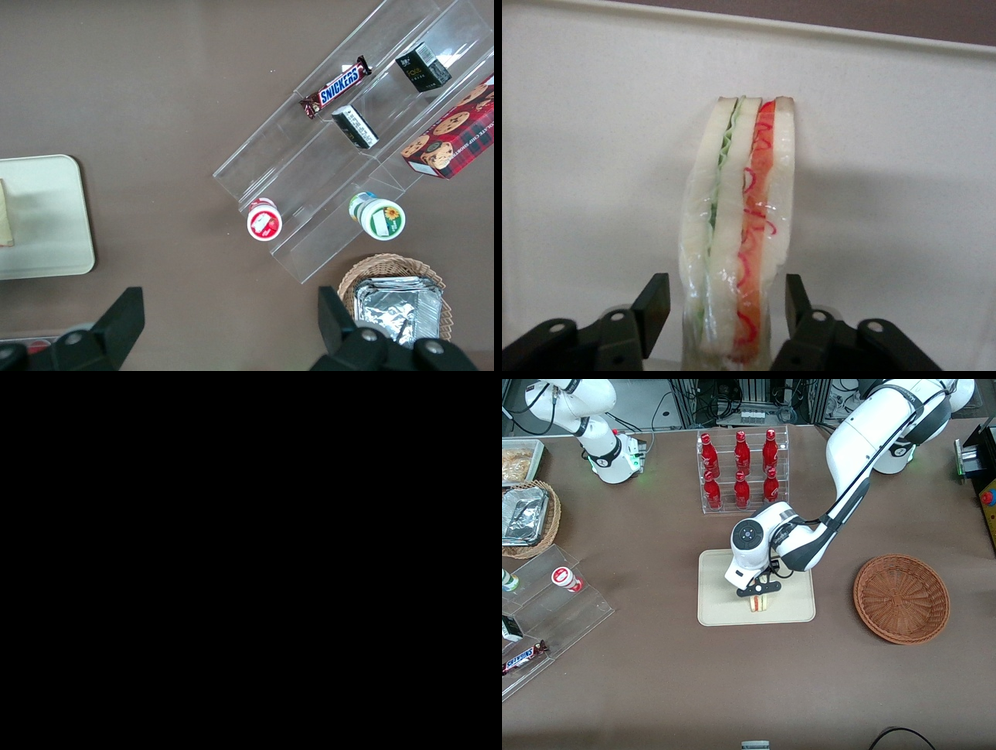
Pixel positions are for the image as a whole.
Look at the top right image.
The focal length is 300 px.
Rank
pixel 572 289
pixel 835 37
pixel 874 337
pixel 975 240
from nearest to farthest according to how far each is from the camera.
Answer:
1. pixel 874 337
2. pixel 835 37
3. pixel 975 240
4. pixel 572 289

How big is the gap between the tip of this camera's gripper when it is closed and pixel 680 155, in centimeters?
8.8

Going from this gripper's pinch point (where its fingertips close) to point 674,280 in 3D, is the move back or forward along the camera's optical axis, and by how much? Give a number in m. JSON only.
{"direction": "forward", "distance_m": 0.054}

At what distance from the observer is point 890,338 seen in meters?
0.099

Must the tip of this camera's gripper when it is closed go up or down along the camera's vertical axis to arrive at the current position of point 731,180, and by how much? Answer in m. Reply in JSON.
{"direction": "up", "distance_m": 0.056}

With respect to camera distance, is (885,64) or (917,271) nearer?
(885,64)

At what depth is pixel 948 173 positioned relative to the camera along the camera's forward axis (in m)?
0.189

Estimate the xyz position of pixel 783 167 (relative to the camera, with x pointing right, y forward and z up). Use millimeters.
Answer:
(14, 135, 10)

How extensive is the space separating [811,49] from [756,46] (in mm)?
33

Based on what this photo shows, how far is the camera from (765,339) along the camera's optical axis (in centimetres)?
11.7

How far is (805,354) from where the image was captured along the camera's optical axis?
86 mm

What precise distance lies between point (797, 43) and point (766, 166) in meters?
0.089

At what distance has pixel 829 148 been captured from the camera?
0.190 m

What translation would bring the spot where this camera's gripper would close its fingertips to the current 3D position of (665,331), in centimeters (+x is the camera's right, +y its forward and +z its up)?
(-5.4, 6.6, -5.7)

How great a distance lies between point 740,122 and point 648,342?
0.109m

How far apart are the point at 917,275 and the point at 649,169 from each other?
0.649ft

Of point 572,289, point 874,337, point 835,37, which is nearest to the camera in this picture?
point 874,337

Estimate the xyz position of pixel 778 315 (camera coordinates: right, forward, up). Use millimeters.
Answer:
(20, 221, -93)

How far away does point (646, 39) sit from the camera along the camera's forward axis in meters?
0.181

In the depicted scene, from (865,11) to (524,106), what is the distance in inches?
8.73

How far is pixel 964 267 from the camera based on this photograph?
0.203m

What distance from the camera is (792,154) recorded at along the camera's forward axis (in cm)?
14.0

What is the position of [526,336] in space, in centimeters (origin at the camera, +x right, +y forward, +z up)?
(-7.7, 10.2, -5.0)

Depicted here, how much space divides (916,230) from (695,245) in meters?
0.153

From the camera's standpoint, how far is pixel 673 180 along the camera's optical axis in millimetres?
201

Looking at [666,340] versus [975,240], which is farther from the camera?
[666,340]
